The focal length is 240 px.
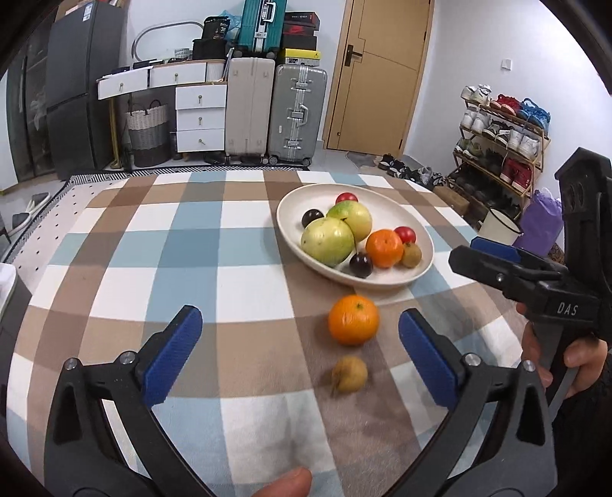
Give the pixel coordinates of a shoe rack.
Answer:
(500, 153)

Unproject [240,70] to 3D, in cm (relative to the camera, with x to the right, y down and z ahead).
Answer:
(-37.0, -105.4, 116.4)

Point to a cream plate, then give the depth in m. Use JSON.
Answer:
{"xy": [294, 208], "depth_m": 0.299}

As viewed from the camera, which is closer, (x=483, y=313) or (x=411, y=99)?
(x=483, y=313)

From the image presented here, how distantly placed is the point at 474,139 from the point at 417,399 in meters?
1.892

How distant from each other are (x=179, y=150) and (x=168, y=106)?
0.383 meters

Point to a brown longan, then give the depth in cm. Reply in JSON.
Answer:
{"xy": [411, 255], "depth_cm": 23.9}

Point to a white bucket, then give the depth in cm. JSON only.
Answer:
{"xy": [496, 229], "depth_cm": 89.5}

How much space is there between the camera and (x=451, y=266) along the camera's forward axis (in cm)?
13.1

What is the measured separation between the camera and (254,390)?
0.136 m

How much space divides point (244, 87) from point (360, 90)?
115.5 cm

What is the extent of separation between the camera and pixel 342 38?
1452 millimetres

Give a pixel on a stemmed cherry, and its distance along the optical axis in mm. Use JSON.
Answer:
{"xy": [361, 264], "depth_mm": 219}

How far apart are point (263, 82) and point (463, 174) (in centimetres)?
156.5

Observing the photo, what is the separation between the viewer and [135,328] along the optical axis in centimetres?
15.0

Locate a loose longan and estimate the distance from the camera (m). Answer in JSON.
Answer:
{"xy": [349, 374], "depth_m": 0.134}

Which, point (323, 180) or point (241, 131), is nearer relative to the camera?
point (323, 180)

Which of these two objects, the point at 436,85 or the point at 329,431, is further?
the point at 436,85

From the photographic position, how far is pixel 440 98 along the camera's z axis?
1.642 meters

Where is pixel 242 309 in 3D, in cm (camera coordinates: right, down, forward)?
(-4.8, 6.0, 18.9)

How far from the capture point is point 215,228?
10.60 inches

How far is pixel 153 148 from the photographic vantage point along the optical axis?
1.350m

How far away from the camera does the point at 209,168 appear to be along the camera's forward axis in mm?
1445
